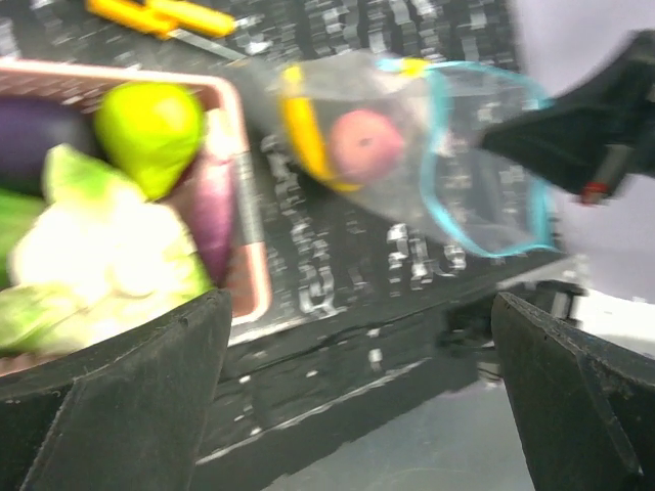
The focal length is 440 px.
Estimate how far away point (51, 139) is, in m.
0.308
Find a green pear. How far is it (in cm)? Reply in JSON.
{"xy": [149, 117], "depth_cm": 31.3}
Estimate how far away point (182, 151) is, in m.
0.339
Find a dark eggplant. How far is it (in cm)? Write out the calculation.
Position in the image: (2, 130)
Endpoints: (22, 96), (22, 192)
Size in the image = 192 - 96 = 96 px
Actual size ≈ 6.7 cm
Depth = focal length · actual size / size in the image = 440 · 6.7 / 96 = 30.7 cm
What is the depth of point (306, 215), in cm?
51.1
